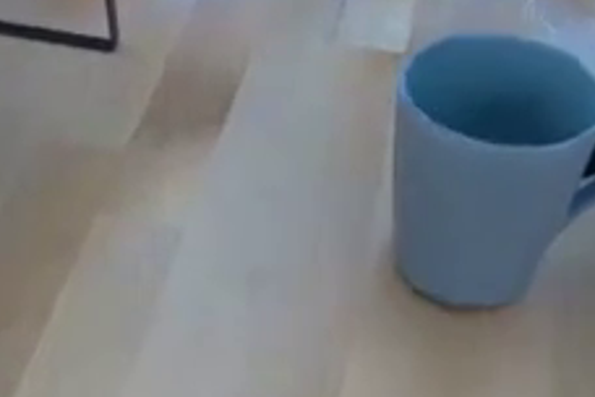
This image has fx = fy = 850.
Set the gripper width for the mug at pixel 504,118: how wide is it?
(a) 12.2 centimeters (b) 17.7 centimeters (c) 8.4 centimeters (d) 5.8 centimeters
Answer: a
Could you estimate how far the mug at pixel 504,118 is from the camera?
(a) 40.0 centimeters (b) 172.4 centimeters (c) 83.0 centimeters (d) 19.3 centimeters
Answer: a
